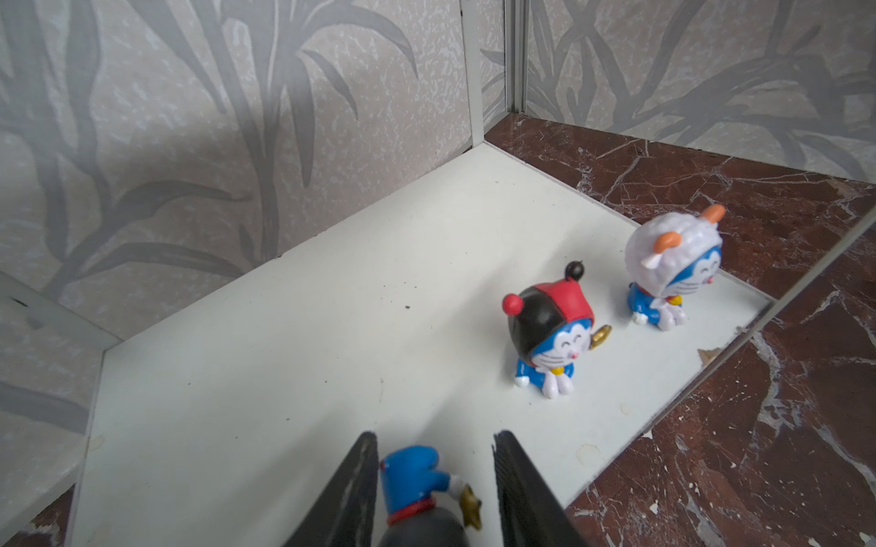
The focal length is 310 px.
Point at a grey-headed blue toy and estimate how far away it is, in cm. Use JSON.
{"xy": [412, 479], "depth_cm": 9.3}
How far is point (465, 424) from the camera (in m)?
0.125
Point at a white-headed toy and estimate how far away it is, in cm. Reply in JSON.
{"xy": [668, 270], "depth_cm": 11.0}
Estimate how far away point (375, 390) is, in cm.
14.8
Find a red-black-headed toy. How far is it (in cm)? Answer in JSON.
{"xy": [549, 332], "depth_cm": 10.0}
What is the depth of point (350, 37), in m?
0.386
